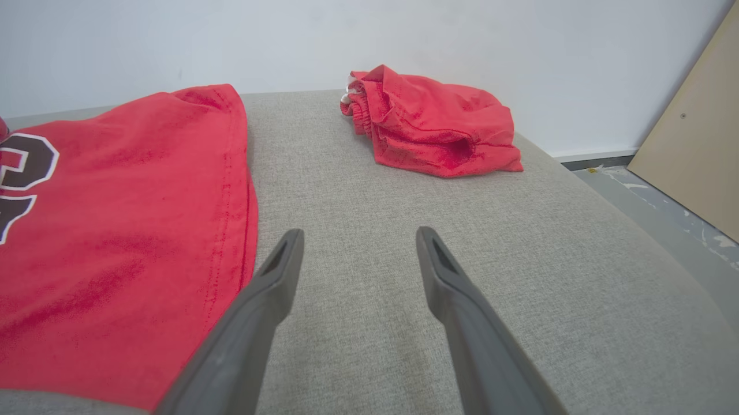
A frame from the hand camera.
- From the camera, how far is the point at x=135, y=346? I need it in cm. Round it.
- 13 centimetres or so.
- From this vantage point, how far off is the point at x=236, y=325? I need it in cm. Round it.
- The point at x=236, y=325 sits about 7 centimetres away.
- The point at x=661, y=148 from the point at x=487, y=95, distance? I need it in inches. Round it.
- Straight line: 34 inches.
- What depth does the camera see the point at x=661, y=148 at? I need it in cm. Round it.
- It's 78 centimetres away.
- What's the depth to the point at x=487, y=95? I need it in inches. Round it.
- That's 12 inches.
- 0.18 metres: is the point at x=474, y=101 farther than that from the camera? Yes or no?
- Yes
